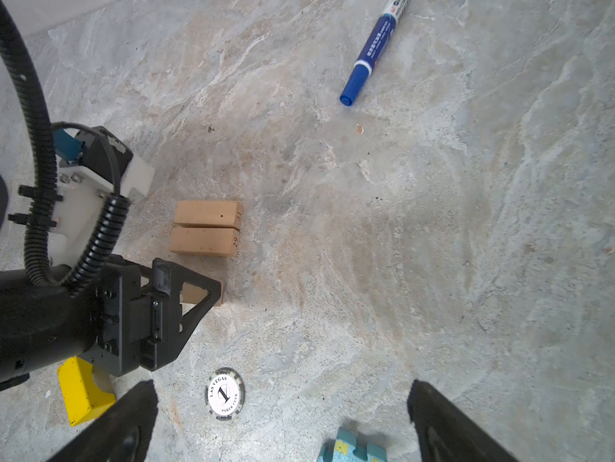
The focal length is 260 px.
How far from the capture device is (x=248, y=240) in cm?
26.3

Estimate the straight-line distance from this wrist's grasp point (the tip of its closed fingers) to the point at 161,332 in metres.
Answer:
0.11

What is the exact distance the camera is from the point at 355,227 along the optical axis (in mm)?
244

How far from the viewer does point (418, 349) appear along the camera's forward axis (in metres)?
0.21

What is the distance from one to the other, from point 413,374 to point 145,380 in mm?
255

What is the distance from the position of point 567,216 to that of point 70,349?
0.35 meters

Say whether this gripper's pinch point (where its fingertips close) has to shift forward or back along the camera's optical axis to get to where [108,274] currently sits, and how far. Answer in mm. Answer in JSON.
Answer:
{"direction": "forward", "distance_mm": 55}

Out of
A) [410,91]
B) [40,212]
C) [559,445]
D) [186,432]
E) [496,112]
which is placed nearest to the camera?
[40,212]

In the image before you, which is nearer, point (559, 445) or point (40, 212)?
point (40, 212)

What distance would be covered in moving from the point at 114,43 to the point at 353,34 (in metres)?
0.39

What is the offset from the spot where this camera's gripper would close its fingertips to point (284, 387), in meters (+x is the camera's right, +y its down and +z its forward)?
(-0.010, 0.071, 0.127)

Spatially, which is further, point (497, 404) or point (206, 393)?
point (206, 393)

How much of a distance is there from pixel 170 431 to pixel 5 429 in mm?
243

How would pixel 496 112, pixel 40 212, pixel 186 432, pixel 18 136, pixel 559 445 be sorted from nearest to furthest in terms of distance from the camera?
1. pixel 40 212
2. pixel 559 445
3. pixel 186 432
4. pixel 496 112
5. pixel 18 136

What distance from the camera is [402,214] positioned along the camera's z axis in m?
0.24

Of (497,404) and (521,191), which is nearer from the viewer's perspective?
(497,404)

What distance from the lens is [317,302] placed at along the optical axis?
0.760 feet

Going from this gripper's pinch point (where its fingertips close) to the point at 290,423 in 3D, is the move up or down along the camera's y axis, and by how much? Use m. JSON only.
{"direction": "down", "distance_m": 0.095}

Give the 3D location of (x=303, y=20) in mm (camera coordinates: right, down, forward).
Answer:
(-8, -234, 328)

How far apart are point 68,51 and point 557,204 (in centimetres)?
70.8

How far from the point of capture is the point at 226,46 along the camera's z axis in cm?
34.7

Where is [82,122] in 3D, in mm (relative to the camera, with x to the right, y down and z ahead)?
(-351, -157, 377)

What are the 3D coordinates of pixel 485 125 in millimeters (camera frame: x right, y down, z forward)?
(150, -83, 247)

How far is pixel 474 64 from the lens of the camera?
0.868 feet

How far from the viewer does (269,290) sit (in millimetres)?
243

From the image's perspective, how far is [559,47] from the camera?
0.831 ft

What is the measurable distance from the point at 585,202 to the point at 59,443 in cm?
53.1
